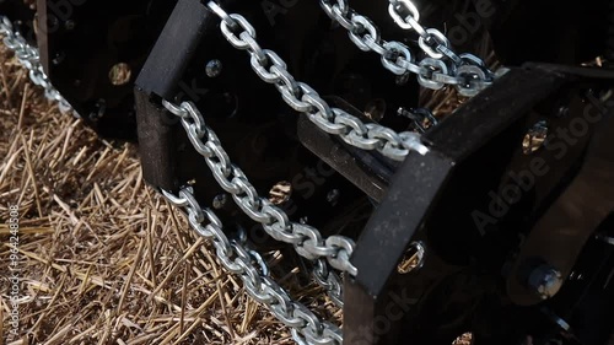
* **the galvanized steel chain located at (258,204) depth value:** 1640 mm.
